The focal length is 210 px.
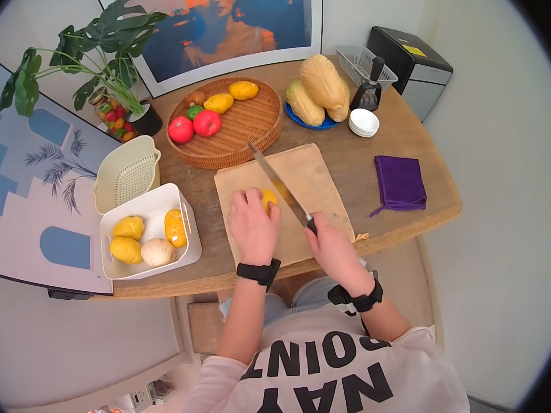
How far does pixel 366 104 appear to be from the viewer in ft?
1.879

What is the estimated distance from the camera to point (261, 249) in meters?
0.350

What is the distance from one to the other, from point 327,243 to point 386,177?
28.9 centimetres

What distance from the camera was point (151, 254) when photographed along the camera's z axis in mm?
377

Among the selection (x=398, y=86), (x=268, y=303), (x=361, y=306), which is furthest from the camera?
(x=398, y=86)

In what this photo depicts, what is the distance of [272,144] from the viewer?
0.556 metres

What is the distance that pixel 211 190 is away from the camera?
51.5 centimetres

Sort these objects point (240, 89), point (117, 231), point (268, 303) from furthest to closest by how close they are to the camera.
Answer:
point (240, 89) > point (268, 303) > point (117, 231)

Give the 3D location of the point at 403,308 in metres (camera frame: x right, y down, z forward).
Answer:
(0.821, 0.633, 1.050)

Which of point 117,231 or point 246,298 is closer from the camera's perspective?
point 246,298

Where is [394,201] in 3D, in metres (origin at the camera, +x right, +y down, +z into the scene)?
(0.302, -0.014, 0.474)

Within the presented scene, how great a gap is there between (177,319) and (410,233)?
1239mm

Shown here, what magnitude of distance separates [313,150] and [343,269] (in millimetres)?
320

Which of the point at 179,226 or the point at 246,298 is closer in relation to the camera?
the point at 246,298

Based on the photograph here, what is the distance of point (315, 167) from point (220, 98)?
34.5 cm

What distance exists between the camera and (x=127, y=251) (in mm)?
388

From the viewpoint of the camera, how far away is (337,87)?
44.8 cm

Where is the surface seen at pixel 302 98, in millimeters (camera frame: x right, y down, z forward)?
(76, -293, 519)

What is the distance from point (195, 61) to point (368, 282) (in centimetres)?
84.3

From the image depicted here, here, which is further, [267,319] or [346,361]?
[267,319]

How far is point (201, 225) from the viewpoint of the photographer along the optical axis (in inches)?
18.88

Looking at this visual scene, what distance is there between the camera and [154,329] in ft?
2.523

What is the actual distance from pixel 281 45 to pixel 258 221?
2.277 feet
